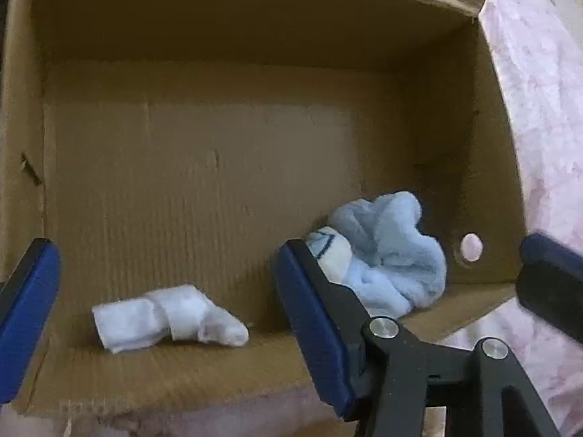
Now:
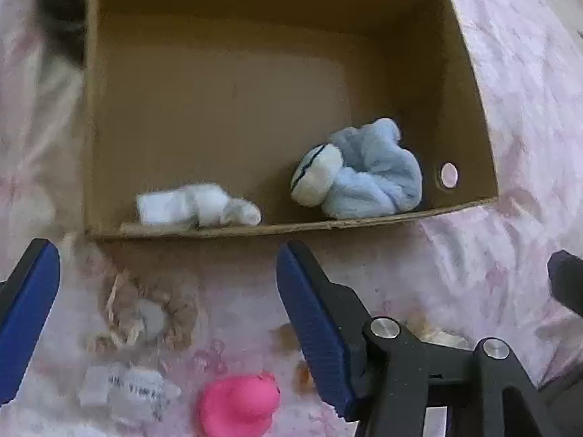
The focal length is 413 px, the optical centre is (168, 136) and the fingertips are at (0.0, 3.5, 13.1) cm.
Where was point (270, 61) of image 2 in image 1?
[262, 114]
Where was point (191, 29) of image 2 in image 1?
[163, 77]
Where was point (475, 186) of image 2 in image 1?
[502, 264]
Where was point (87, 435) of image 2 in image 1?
out of view
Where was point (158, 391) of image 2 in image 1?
out of view
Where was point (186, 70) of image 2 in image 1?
[155, 134]
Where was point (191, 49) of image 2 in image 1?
[162, 104]
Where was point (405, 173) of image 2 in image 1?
[427, 268]
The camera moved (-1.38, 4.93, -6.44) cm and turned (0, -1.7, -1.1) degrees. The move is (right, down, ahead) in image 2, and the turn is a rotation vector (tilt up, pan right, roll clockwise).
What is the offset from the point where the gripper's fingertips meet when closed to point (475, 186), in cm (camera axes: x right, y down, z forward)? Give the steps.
Same point in image 1: (502, 264)
Lens distortion: too large to triangulate
Depth by eye ≈ 24.7 cm
Right of the camera ≈ 23.2 cm
Down from the camera ≈ 3.8 cm
From the fingertips = (right, down, depth) - fingertips = (23.2, 3.8, 24.7) - (0.0, 3.5, 13.1) = (23.2, 0.3, 11.6) cm
Between the fingers? no
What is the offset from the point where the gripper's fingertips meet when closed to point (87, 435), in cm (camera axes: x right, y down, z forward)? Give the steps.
Same point in image 1: out of view, so can't triangulate
Depth by eye ≈ 18.7 cm
Right of the camera ≈ -4.6 cm
Down from the camera ≈ 17.1 cm
From the fingertips = (right, down, depth) - fingertips = (-4.6, 17.1, 18.7) - (0.0, 3.5, 13.1) = (-4.6, 13.6, 5.6) cm
Between the fingers? no
